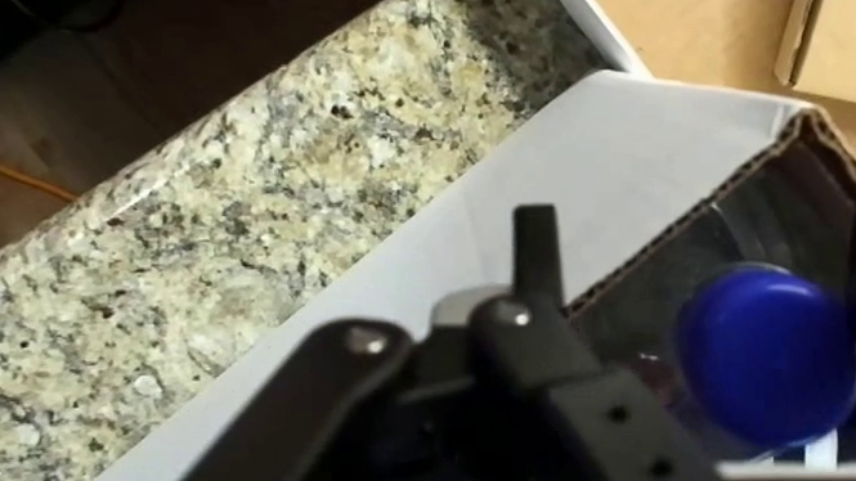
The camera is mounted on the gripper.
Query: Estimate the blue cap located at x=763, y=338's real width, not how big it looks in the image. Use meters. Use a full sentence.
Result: From the image, the width of the blue cap located at x=763, y=338 is estimated at 0.029 m.
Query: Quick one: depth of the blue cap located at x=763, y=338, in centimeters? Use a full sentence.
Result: Measured from the camera, the blue cap located at x=763, y=338 is 16.1 cm away.
